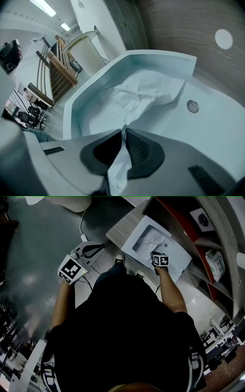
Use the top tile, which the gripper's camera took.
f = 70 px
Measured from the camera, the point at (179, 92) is 4.9 in away.
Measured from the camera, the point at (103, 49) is 46.9 in away.
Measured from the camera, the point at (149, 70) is 6.6 in away.
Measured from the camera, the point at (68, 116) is 5.2 in away.
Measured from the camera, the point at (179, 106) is 4.3 in away.
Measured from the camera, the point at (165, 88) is 5.2 in away.
